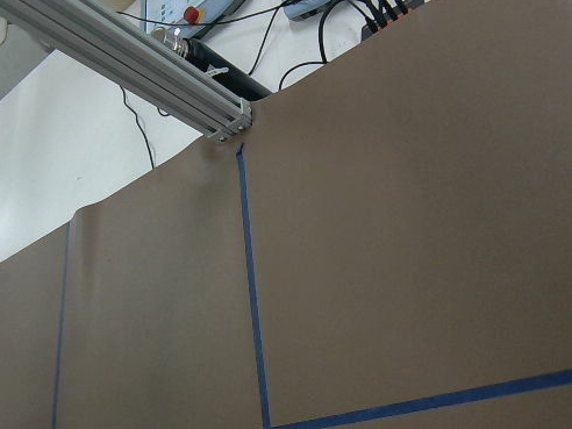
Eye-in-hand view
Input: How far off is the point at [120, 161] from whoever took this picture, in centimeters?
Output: roughly 107 centimeters
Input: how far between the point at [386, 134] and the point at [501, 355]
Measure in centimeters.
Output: roughly 25 centimeters
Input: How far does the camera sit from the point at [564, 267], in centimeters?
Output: roughly 42 centimeters
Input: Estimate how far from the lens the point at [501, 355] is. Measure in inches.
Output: roughly 17 inches
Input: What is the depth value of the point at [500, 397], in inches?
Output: roughly 16 inches
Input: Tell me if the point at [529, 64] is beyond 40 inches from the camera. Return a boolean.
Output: false
